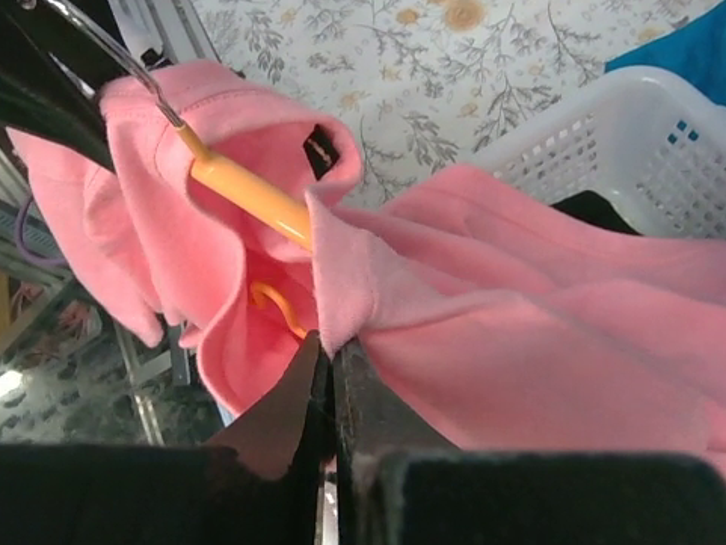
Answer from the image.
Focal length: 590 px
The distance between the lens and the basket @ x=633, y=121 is 0.413 m.
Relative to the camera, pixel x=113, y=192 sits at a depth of 0.222 m.
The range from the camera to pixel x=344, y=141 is 0.200 m.
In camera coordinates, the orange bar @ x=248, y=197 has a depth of 0.174 m.
